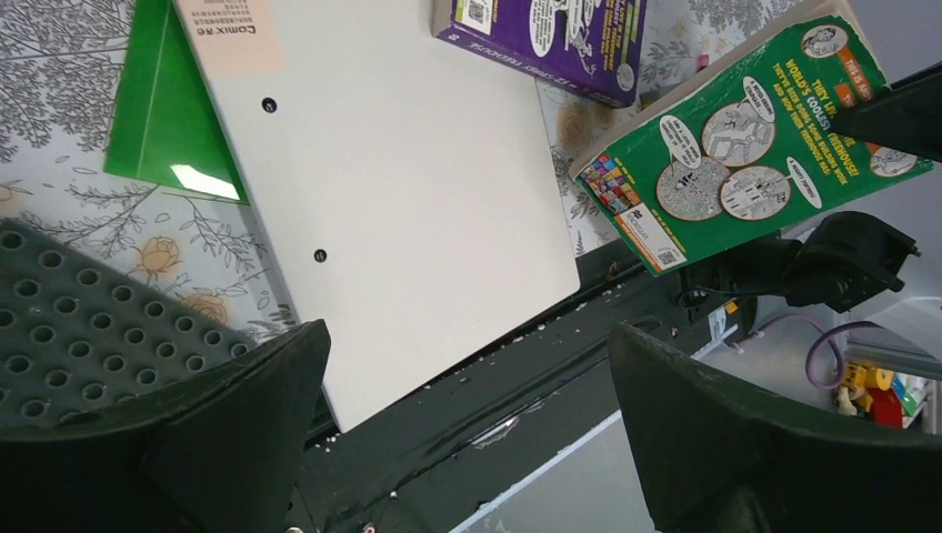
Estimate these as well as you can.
If the robot grabbed the dark grey studded baseplate when it meant to grab the worn book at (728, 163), did it err to the right or left?
Answer:
Left
If you numbered the worn book and the dark grey studded baseplate from right to left, which would get number 1: the worn book or the dark grey studded baseplate?
Answer:
The worn book
